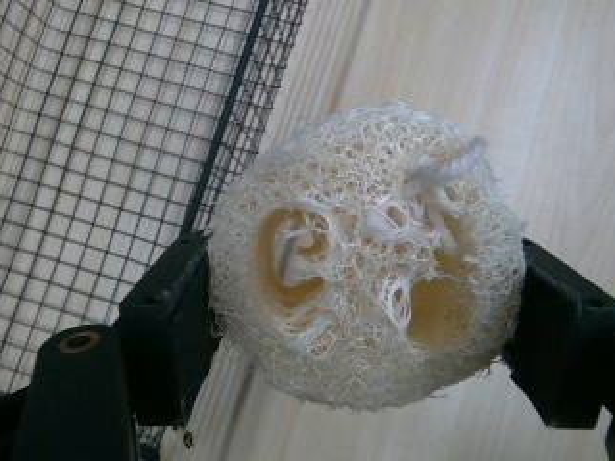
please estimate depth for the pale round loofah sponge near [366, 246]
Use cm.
7.8 cm
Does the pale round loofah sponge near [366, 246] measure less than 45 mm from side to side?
No
